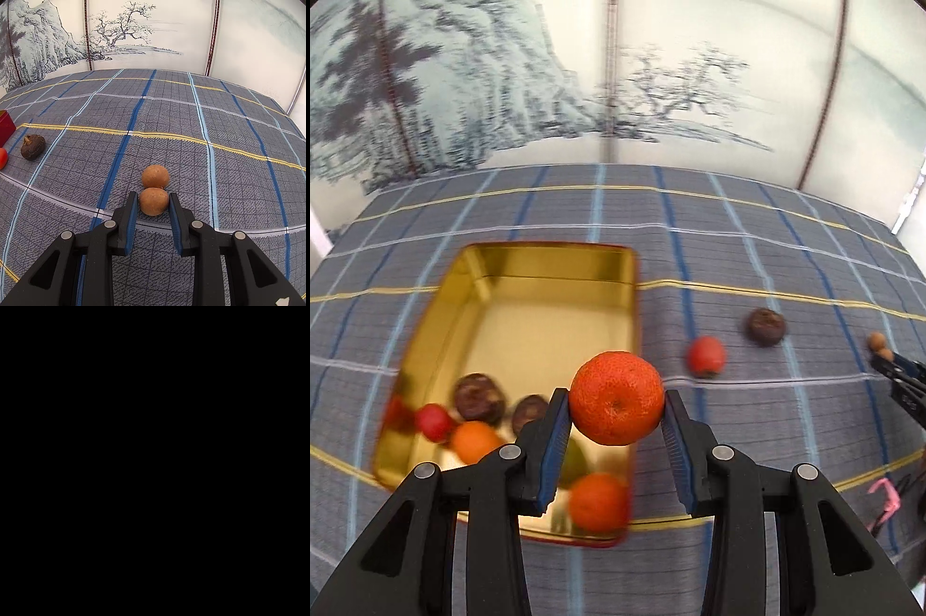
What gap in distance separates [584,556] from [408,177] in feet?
2.73

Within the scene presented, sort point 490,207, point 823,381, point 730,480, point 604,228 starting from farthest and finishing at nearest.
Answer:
point 490,207, point 604,228, point 823,381, point 730,480

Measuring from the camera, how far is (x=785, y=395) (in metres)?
0.22

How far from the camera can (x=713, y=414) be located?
212 millimetres

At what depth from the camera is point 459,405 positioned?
185mm

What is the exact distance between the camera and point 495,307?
272 millimetres

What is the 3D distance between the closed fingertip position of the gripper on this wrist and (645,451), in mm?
92

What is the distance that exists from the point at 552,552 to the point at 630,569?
0.05 meters

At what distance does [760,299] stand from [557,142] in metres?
0.54

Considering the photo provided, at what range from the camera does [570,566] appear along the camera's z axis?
0.446 ft

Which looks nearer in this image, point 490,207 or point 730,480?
point 730,480

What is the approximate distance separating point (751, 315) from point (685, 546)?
8.24 inches

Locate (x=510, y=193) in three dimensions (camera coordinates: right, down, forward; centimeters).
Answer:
(-17.4, -18.9, 42.5)

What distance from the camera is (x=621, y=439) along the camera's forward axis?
0.10 m

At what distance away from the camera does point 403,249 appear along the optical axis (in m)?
0.34

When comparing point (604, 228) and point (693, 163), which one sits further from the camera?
point (693, 163)

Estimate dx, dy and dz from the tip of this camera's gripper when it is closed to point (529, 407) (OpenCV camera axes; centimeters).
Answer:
(-6.0, 2.8, 5.9)

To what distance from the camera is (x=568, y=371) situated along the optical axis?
0.768 ft

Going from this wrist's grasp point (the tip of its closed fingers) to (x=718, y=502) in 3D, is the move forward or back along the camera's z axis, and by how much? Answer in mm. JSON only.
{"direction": "back", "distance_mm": 69}

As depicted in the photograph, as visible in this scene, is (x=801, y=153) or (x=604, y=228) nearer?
(x=604, y=228)

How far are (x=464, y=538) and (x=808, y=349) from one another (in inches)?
13.98

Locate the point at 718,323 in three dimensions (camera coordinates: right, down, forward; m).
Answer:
(0.097, 0.014, 0.272)

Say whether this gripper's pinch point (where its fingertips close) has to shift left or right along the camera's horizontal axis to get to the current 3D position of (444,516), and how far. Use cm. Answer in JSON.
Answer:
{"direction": "left", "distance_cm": 4.3}

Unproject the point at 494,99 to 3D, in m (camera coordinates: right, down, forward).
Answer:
(-0.260, -0.448, 0.459)

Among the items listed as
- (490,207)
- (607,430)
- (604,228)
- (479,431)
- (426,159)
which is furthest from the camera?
(426,159)

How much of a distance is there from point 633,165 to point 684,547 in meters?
0.55

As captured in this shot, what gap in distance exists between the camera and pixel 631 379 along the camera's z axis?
0.11 metres
